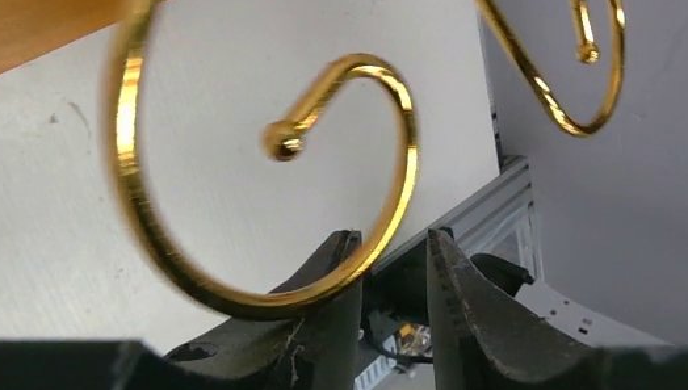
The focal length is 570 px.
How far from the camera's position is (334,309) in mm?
91

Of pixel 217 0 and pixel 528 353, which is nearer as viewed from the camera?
pixel 528 353

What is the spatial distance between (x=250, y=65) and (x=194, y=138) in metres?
0.078

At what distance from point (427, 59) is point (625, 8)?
0.245 metres

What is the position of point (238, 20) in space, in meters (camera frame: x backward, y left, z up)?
(-0.462, 0.084, 0.140)

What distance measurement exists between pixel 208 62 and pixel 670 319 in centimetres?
70.8

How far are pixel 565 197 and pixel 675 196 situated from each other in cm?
15.2

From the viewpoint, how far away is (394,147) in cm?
60.7

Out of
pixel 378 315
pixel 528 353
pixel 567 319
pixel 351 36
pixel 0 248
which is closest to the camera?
pixel 528 353

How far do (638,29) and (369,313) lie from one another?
0.450 m

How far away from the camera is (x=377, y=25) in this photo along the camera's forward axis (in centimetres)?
57.3

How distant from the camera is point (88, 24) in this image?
1.205 ft

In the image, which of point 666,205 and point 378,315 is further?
point 666,205

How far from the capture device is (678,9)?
59.2 cm

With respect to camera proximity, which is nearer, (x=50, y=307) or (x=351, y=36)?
(x=50, y=307)

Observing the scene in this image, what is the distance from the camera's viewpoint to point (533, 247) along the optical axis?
2.801 feet

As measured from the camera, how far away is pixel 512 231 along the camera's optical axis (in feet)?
2.632

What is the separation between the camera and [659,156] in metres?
0.678

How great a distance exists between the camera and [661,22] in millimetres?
611

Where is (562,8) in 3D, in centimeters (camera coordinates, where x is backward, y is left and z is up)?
(-67.9, -27.3, 23.3)

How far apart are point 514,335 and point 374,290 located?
20.75 inches

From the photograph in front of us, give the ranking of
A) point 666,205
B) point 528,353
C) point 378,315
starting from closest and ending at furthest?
point 528,353, point 378,315, point 666,205

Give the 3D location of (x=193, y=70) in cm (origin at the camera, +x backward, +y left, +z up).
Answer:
(-44.0, 11.3, 9.5)
